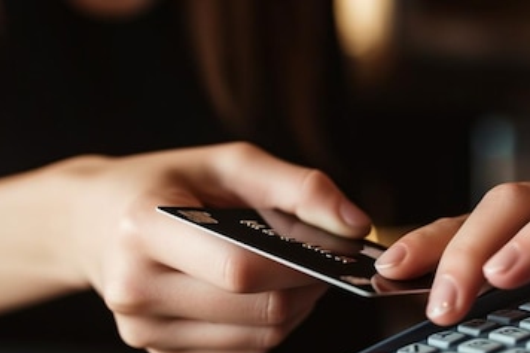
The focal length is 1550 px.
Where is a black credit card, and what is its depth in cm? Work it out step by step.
Location: (301, 246)
Edge pixels: (158, 207), (426, 291)
Size in pixels = √((426 - 158)² + (291 - 207)²) = 281 px
Real size ≈ 8.8 cm
Depth = focal length · real size / size in pixels = 1550 · 8.8 / 281 = 48.5 cm
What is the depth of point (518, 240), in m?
0.46
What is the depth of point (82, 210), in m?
0.58
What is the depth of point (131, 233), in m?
0.53
